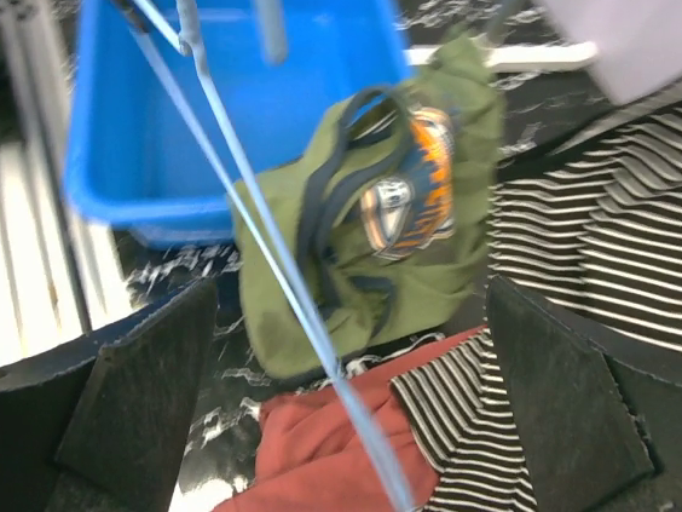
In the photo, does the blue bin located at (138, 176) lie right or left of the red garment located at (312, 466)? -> Left
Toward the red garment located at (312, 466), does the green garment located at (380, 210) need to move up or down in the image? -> Down
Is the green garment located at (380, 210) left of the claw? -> No
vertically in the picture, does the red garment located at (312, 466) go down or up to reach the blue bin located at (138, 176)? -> Up
